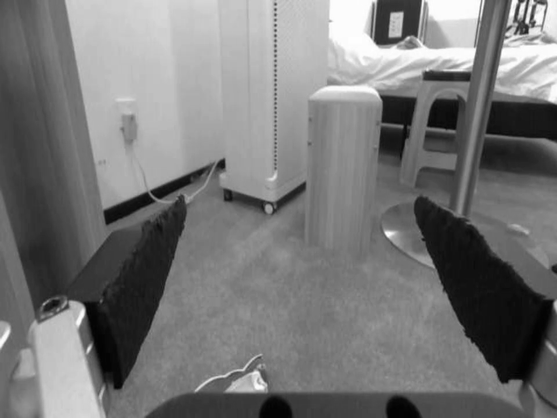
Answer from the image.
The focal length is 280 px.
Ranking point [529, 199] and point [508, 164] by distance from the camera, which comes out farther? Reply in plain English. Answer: Between point [508, 164] and point [529, 199], the one that lies farther from the camera is point [508, 164].
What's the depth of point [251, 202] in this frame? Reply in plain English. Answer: The distance from the camera to point [251, 202] comes out to 1.43m.
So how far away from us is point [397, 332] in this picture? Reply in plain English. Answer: In this image, the depth of point [397, 332] is roughly 0.73m.
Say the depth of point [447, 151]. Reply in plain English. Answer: Point [447, 151] has a depth from the camera of 1.57m.
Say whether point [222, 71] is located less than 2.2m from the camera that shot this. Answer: yes
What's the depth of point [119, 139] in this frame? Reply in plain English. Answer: Seen from the camera, point [119, 139] lies at a depth of 1.22m.
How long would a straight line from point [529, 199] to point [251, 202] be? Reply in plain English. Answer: Point [251, 202] lies at a distance from point [529, 199] of about 1.44m.
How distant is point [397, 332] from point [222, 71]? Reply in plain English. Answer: The direct distance between point [222, 71] and point [397, 332] works out to 1.03m.
